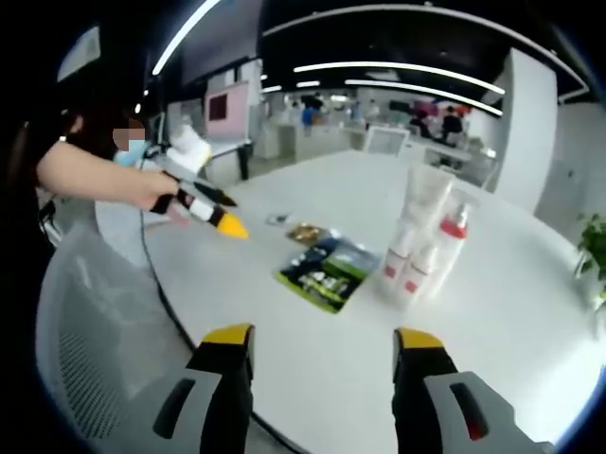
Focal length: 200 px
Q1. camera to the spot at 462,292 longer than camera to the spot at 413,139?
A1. No

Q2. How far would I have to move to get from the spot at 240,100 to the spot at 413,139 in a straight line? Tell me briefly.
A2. About 7.9 ft, straight-line.

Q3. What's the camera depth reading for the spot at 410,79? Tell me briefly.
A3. Somewhere near 9.1 ft.

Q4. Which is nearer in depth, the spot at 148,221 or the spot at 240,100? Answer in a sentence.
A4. The spot at 148,221 is nearer.

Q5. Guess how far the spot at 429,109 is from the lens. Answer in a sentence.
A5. I'd say 9.5 ft.

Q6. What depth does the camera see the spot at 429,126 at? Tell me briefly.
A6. Estimated at 9.5 ft.

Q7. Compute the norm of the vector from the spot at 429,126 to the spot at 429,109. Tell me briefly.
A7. About 1.6 ft, straight-line.

